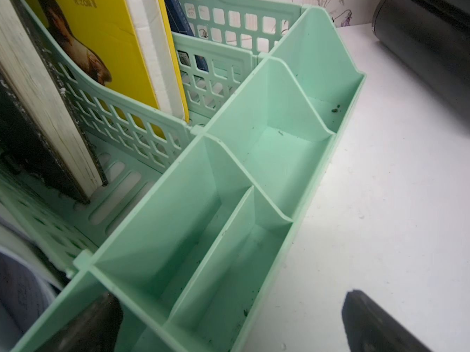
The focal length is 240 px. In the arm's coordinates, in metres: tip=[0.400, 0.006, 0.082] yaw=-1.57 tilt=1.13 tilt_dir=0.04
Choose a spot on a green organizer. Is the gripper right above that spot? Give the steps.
Green organizer: pixel (210, 190)
Where the gripper would land: (239, 316)
Gap right in the image ≈ -0.018 m
Gap up in the image ≈ 0.069 m
Image right, in the arm's axes = (cos(yaw), sin(yaw)) = (cos(-1.57), sin(-1.57)) = (0.001, -1.000)
Image up, in the arm's axes = (-sin(yaw), cos(yaw)) = (1.000, 0.001)
Move = gap right · image right + gap up · image up = -0.018 · (0.001, -1.000) + 0.069 · (1.000, 0.001) = (0.069, 0.018) m
Goal = tip + move = (0.400, 0.006) + (0.069, 0.018) = (0.469, 0.024) m
Length of the move = √(0.069² + 0.018²) = 0.071 m
Lined up (within 0.02 m)? 0.071 ≥ 0.02, so no
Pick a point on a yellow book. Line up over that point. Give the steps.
Yellow book: pixel (97, 3)
Where the gripper would land: (239, 316)
Gap right in the image ≈ -0.090 m
Gap up in the image ≈ 0.172 m
Image right, in the arm's axes = (cos(yaw), sin(yaw)) = (cos(-1.57), sin(-1.57)) = (0.001, -1.000)
Image up, in the arm's axes = (-sin(yaw), cos(yaw)) = (1.000, 0.001)
Move = gap right · image right + gap up · image up = -0.090 · (0.001, -1.000) + 0.172 · (1.000, 0.001) = (0.172, 0.090) m
Goal = tip + move = (0.400, 0.006) + (0.172, 0.090) = (0.572, 0.096) m
Length of the move = √(0.172² + 0.090²) = 0.194 m
Lined up before the move (within 0.02 m)? 0.194 ≥ 0.02, so no
